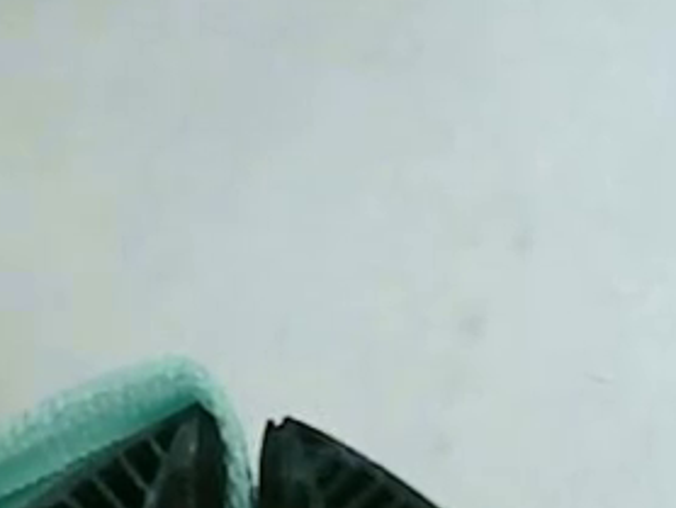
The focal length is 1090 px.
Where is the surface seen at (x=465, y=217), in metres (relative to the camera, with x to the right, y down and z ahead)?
(0.042, -0.012, 0.365)

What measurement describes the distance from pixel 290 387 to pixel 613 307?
0.11 metres

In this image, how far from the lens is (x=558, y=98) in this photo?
1.262ft

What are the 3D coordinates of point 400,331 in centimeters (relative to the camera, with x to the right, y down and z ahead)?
(2.0, 2.5, 34.8)

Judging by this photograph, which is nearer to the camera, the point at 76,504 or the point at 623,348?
the point at 76,504

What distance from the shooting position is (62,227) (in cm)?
36.4

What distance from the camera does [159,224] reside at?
1.195 feet

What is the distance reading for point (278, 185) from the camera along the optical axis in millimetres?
371

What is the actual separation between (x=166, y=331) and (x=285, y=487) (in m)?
0.22

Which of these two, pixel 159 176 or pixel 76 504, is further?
pixel 159 176

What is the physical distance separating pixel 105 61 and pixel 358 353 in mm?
143

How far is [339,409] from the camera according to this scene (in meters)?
0.34

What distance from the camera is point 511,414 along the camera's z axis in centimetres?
33.6

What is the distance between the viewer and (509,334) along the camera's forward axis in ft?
1.14

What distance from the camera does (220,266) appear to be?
1.174 feet

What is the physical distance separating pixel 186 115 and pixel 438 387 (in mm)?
131

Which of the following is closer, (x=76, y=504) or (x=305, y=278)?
(x=76, y=504)

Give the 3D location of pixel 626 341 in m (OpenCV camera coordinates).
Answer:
(0.090, 0.027, 0.346)

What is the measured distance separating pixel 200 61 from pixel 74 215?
73 millimetres

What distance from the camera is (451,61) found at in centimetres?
39.2

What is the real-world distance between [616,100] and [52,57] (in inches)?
7.89
